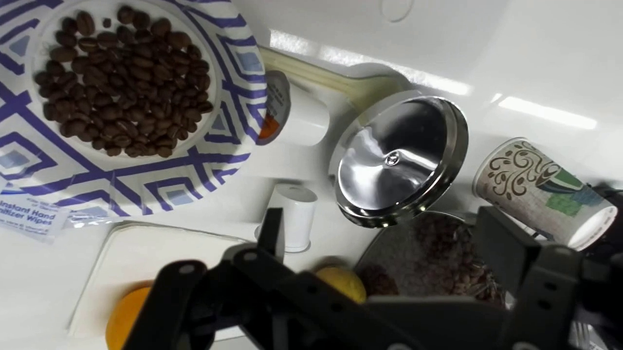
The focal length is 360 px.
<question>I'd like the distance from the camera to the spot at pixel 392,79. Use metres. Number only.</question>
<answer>0.29</answer>
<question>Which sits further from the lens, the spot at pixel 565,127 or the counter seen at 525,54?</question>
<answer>spot at pixel 565,127</answer>
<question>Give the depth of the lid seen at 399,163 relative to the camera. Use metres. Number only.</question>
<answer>0.33</answer>
